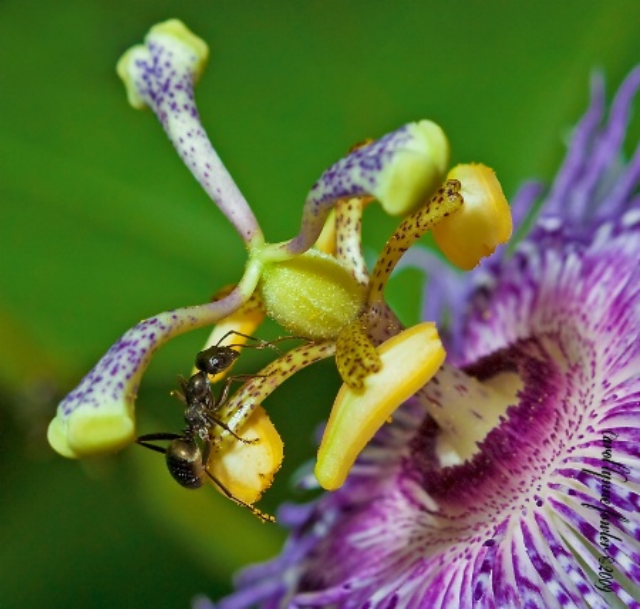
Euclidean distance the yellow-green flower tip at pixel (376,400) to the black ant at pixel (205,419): 0.01 m
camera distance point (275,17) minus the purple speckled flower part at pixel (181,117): 0.02 m
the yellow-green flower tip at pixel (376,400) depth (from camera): 0.09 m
